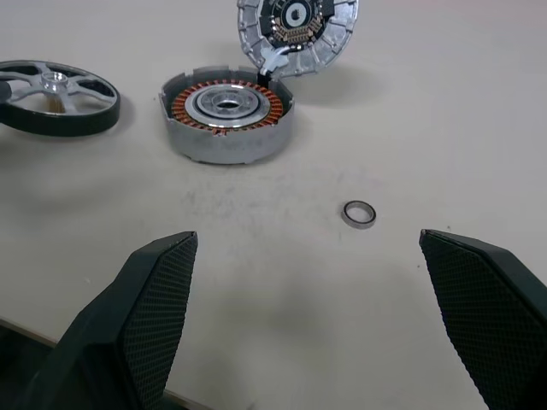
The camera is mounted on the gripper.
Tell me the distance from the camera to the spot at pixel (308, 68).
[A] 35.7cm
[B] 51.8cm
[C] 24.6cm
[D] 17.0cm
C
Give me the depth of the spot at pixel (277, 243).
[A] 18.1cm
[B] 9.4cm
A
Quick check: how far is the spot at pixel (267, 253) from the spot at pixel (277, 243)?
0.9cm
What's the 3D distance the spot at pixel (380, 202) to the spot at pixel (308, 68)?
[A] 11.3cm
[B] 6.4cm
A
